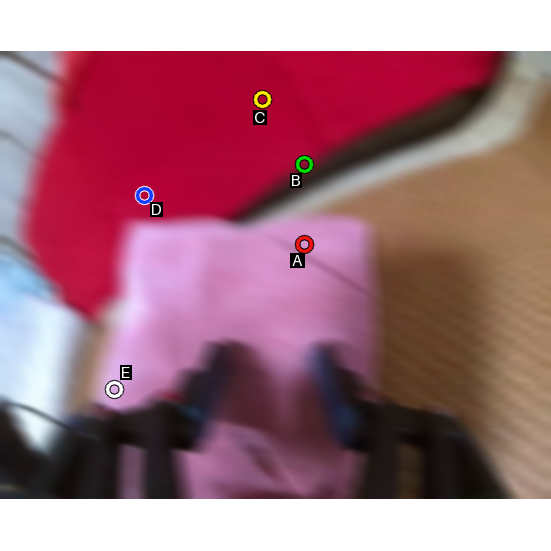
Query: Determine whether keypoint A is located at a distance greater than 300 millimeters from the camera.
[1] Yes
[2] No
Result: 2
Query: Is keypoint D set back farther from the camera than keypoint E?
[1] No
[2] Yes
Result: 2
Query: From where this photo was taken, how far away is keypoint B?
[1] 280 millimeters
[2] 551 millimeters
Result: 1
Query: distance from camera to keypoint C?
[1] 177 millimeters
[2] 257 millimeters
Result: 2
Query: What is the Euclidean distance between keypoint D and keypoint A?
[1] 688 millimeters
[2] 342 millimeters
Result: 2
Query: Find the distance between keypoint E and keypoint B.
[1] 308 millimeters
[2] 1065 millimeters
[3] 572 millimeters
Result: 1
